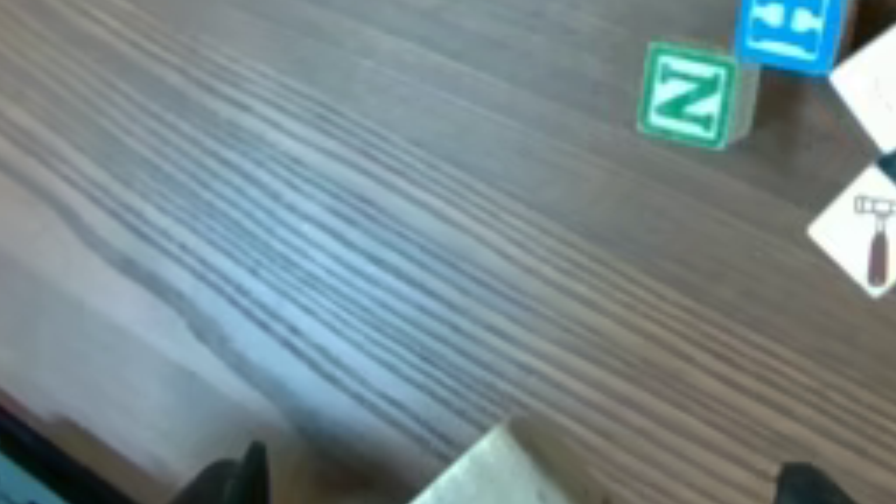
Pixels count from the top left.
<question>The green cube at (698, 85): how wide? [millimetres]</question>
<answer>34 mm</answer>
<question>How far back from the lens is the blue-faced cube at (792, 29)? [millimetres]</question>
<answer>341 mm</answer>
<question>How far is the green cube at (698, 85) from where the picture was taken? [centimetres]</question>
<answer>35.7 cm</answer>
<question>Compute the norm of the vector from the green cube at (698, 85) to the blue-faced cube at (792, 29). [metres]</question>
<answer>0.035 m</answer>
